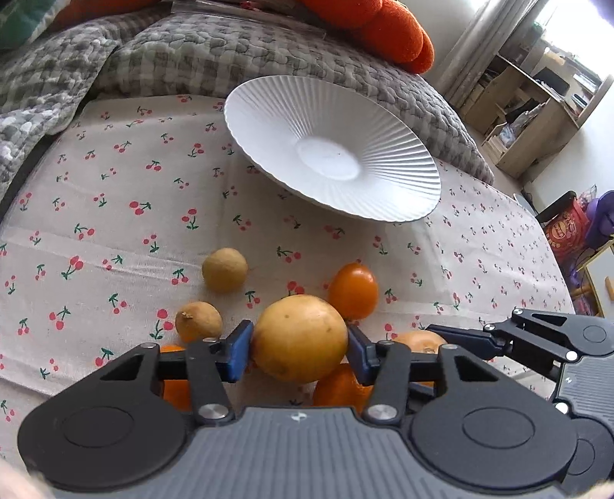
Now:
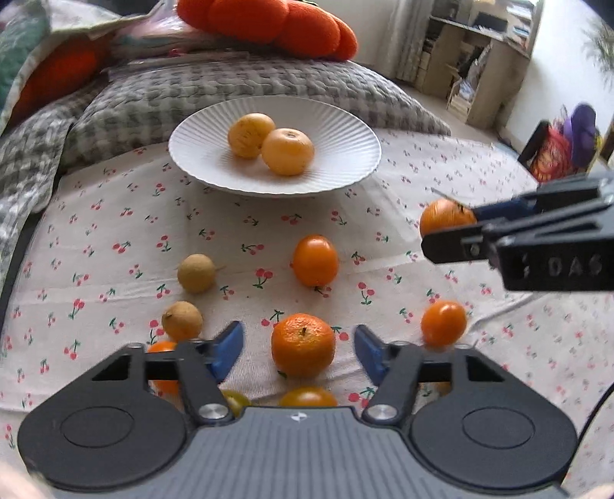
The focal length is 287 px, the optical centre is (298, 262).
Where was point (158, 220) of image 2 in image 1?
[189, 187]
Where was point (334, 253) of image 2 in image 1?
[375, 291]
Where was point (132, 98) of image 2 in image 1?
[193, 39]
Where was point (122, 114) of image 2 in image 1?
[177, 53]
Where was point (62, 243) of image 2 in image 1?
[71, 181]
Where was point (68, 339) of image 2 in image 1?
[56, 303]
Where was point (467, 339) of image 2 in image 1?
hidden
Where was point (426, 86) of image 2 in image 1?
[469, 117]
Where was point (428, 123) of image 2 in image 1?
[477, 167]
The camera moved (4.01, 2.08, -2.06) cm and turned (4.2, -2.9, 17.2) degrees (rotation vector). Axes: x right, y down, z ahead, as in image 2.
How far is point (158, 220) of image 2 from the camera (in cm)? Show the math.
Match in image 1: (189, 187)
Lens distortion: too large to triangulate
Estimated depth ~ 23.4 cm
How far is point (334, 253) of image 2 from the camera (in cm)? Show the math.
Match in image 1: (375, 291)
Lens distortion: small
With the camera's turn undone = (375, 291) rotated by (-4.2, 2.9, -17.2) degrees = (400, 286)
Disparity in x = 400 - 334 = 66 px
Pixels from centre = 400 - 298 = 102 px
Depth = (focal length * move right - pixels from centre * move ahead) / disparity = (287 * 4.01 - 102 * (-2.06)) / 66 = (1150.87 - (-210.12)) / 66 = 1360.99 / 66 = 20.6 cm
